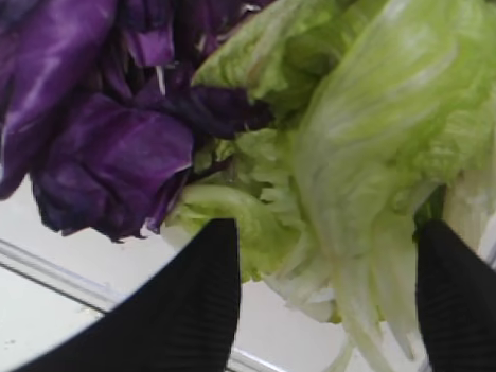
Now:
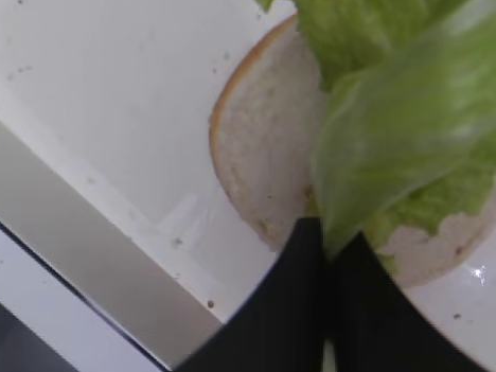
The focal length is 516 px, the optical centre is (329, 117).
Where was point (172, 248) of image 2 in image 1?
out of view
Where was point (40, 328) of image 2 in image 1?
out of view
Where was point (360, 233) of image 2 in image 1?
on the gripper
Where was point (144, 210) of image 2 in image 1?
out of view
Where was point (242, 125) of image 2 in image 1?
out of view
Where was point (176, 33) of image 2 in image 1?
out of view
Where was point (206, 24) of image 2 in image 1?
out of view
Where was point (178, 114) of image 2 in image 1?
out of view
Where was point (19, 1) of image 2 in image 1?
out of view
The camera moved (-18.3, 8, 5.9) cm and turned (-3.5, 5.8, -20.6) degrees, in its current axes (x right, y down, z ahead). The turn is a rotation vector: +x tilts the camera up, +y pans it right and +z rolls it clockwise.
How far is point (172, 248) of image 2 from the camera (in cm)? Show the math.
Match in image 1: out of view, so can't triangulate
Depth by eye: about 19.2 cm
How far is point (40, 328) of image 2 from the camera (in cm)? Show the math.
Match in image 1: out of view, so can't triangulate
Depth by eye: about 21.4 cm
